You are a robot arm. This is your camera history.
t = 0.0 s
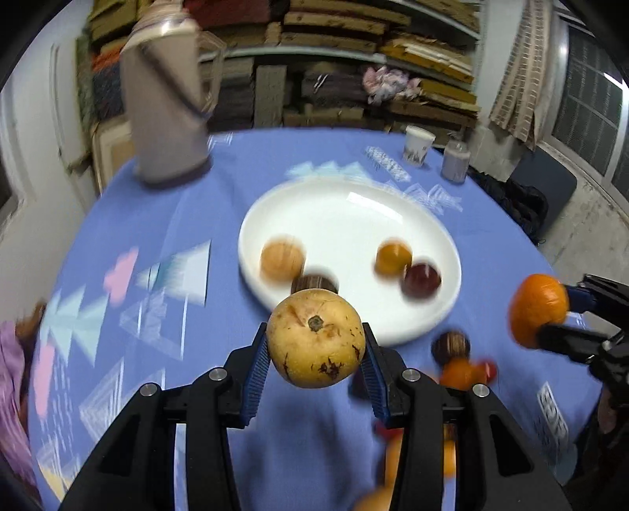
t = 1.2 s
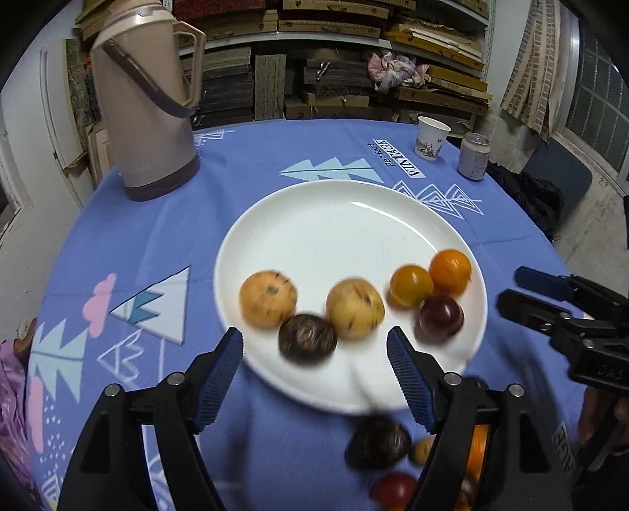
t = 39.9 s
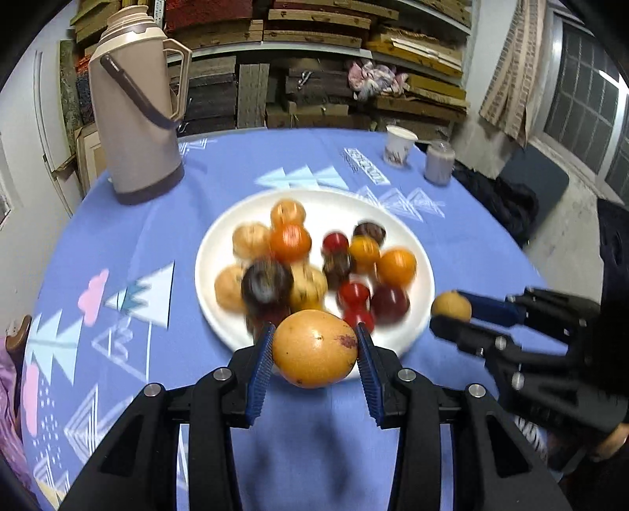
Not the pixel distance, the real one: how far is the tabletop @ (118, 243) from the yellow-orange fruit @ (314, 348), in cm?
about 35.6 cm

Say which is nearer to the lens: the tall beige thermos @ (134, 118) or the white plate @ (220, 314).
the white plate

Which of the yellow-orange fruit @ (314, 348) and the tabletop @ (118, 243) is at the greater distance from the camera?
the tabletop

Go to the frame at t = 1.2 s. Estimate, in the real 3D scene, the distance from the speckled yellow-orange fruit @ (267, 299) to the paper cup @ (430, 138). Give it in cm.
about 45.2 cm

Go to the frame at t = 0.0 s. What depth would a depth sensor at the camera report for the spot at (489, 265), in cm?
about 30.3 cm

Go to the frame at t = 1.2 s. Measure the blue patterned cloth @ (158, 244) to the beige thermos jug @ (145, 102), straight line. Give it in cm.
about 21.0 cm

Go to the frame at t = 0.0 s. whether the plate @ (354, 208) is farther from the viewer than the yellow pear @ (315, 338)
yes

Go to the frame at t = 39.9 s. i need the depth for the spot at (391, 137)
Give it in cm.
about 45.5 cm

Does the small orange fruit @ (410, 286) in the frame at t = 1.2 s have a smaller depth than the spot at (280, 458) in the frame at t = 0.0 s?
no

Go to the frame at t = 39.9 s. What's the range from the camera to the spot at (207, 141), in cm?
about 50.6 cm

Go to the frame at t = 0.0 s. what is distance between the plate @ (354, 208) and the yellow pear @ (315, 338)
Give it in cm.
about 28.2 cm

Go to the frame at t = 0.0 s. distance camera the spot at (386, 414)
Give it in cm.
about 6.3 cm

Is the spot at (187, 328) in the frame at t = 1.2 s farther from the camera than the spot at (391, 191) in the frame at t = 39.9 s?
no

